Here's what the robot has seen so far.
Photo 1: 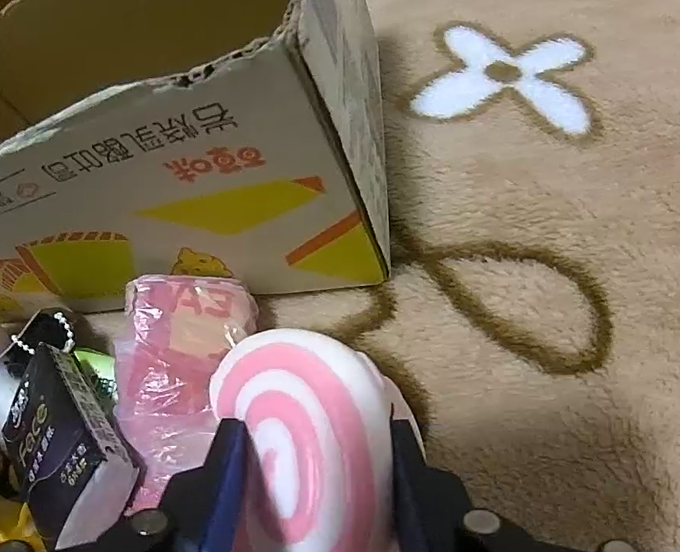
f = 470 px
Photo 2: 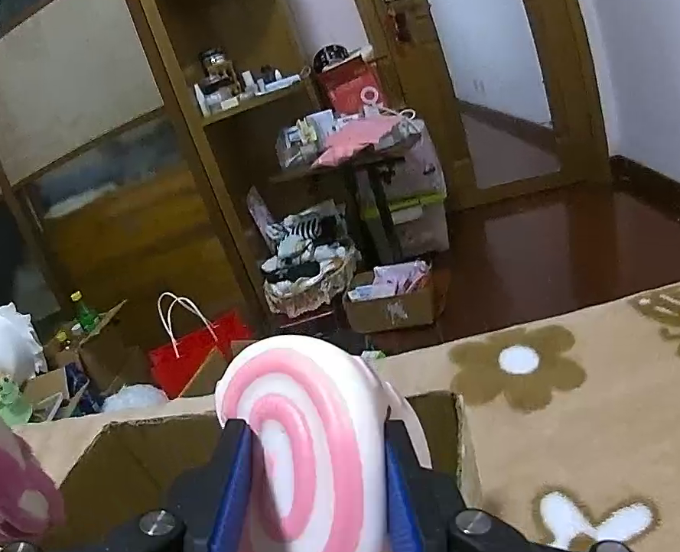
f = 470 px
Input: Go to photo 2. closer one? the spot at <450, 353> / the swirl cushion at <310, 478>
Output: That would be the swirl cushion at <310, 478>.
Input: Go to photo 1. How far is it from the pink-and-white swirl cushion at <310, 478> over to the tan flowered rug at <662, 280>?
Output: Best guess: 5.6 inches.
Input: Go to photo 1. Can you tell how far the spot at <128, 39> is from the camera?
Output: I'd say 8.6 inches.
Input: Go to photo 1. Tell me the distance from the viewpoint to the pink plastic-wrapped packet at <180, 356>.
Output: That's 5.7 inches.
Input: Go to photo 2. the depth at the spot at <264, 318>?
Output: Roughly 55.5 inches from the viewpoint.
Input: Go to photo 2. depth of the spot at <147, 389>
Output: It's roughly 40.5 inches from the lens.
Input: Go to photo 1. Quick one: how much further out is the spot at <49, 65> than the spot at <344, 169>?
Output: My estimate is 4.2 inches.
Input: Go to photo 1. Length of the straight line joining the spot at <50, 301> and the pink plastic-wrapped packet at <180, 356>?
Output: It comes to 3.9 inches.
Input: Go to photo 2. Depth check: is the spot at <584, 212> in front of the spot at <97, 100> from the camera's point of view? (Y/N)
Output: N.
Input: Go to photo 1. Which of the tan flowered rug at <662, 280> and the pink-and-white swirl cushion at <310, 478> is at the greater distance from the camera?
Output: The tan flowered rug is deeper.
